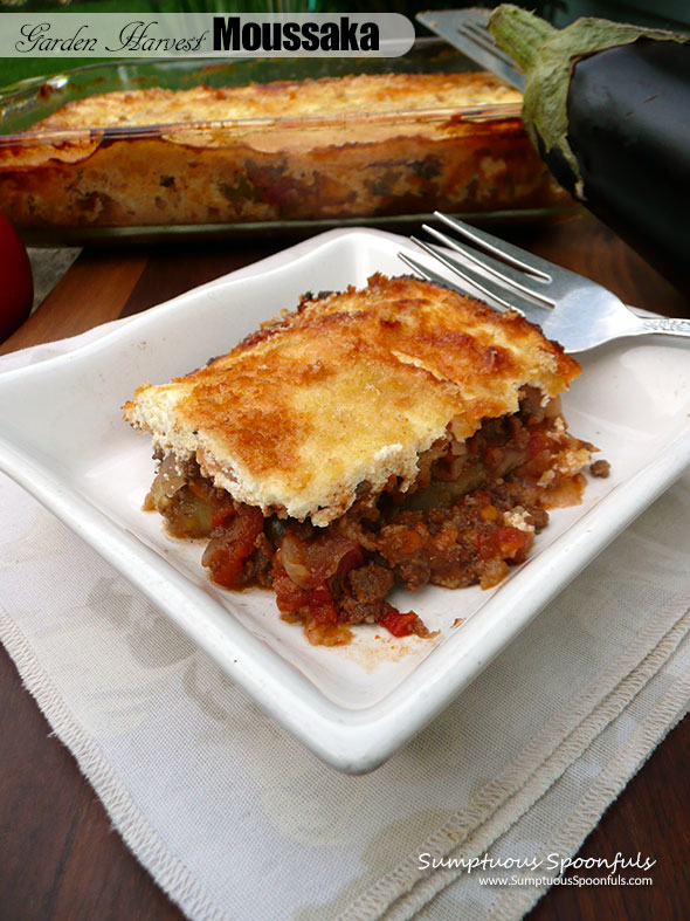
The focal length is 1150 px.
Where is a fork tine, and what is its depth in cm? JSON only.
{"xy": [477, 286], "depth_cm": 31.0}
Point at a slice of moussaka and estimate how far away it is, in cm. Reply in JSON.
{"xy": [366, 453], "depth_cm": 23.9}
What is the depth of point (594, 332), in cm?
29.6
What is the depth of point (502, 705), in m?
0.237
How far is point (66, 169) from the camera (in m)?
0.390
